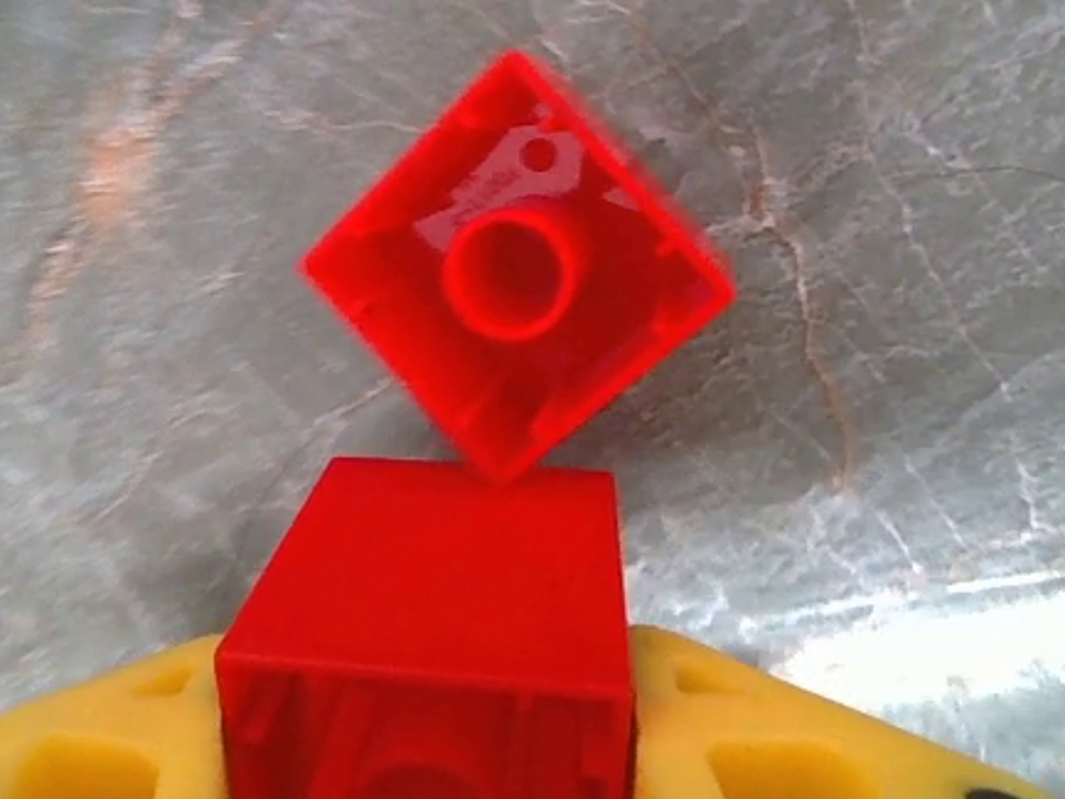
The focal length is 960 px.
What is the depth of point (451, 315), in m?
0.103
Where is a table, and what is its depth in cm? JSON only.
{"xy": [15, 109], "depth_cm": 13.3}
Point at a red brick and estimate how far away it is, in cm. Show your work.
Pixel: (426, 674)
Opposite edges: (220, 688), (630, 688)
Apparent span = 630 − 220 = 410 px
Actual span ≈ 3.1 cm
Depth = focal length × actual span / apparent span = 960 × 3.1 / 410 = 7.3 cm
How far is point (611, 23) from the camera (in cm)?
11.0
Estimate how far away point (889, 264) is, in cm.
10.7
